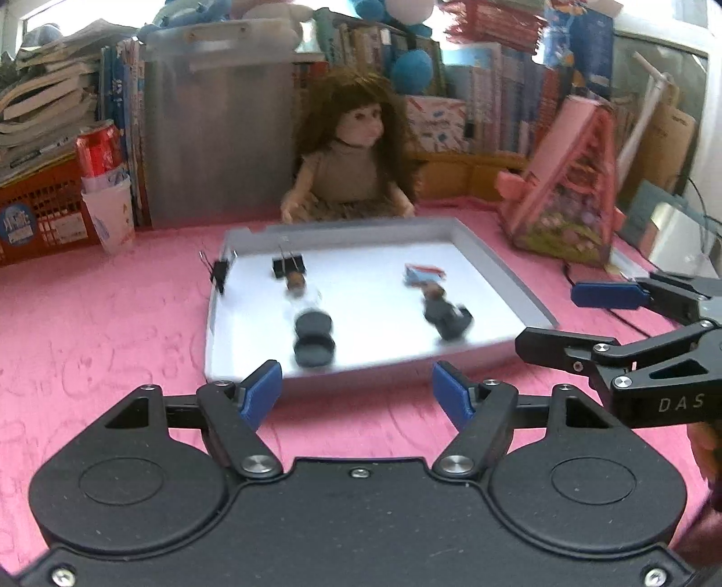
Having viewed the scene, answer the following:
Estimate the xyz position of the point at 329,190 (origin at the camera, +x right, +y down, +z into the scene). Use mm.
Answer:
(-42, -130, 455)

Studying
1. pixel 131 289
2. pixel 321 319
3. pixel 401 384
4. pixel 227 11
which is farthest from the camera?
pixel 227 11

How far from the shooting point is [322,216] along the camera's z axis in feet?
1.557

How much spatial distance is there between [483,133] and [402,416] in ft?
1.767

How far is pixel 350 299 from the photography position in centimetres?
33.8

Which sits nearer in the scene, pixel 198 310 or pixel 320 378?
pixel 320 378

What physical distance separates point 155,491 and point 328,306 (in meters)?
0.282

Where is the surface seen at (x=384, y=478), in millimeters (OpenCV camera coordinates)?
(5, 37, 57)

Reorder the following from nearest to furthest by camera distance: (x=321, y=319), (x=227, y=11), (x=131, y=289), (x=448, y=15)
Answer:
(x=321, y=319) < (x=131, y=289) < (x=227, y=11) < (x=448, y=15)

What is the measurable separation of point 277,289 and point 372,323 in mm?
105

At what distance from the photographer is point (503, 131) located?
0.586 metres

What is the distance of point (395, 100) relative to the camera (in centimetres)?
41.8

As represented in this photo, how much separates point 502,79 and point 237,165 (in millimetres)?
507

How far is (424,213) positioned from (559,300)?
267 millimetres

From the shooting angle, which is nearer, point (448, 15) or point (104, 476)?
point (104, 476)

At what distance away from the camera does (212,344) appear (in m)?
0.236

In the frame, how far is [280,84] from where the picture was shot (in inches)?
16.74

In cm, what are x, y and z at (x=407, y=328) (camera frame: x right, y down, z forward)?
(4.4, 4.1, 31.1)

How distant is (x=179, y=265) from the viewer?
0.370 metres

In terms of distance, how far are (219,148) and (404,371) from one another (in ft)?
1.351

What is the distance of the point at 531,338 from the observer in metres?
0.152

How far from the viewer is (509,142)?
1.995 ft

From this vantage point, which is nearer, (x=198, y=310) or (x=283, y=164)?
(x=198, y=310)
